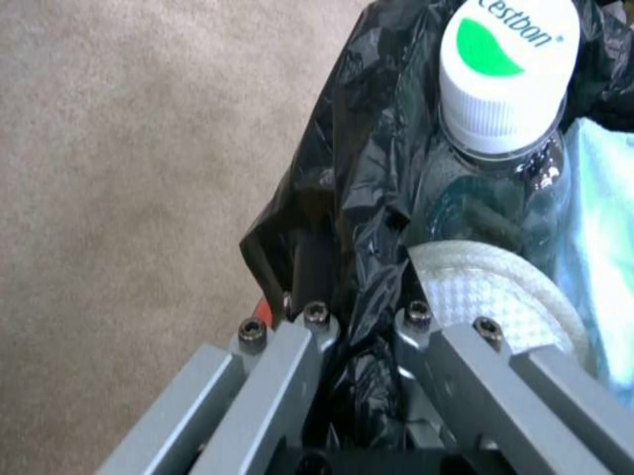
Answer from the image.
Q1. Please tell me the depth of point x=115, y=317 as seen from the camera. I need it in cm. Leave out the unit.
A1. 43.1

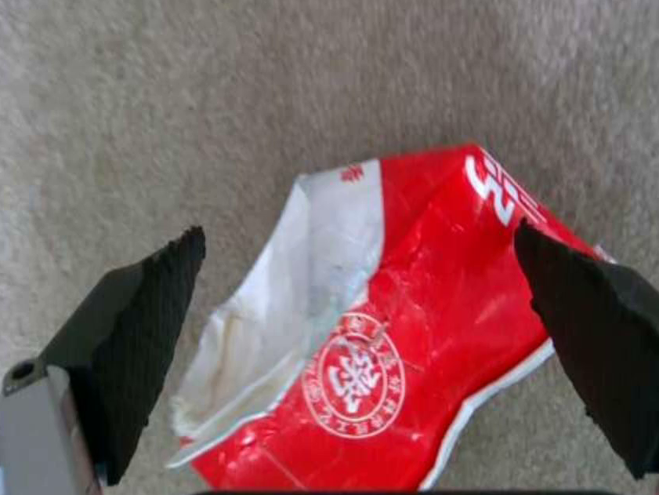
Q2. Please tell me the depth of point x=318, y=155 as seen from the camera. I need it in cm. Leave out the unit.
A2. 16.1

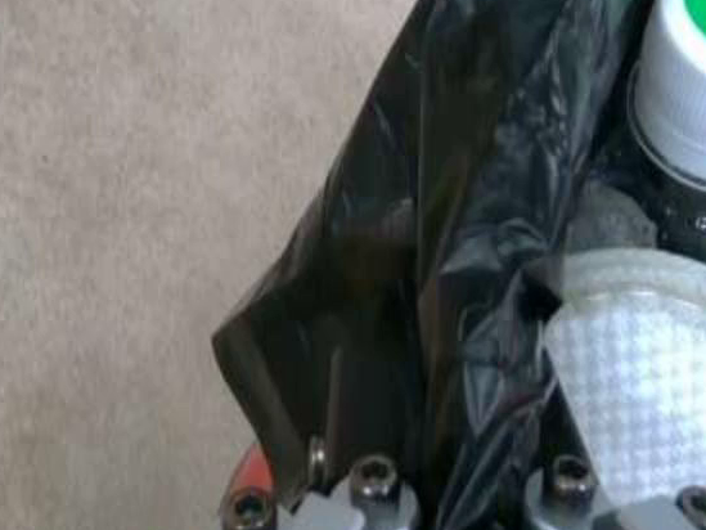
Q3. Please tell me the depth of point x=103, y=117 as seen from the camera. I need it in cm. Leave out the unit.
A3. 54.1

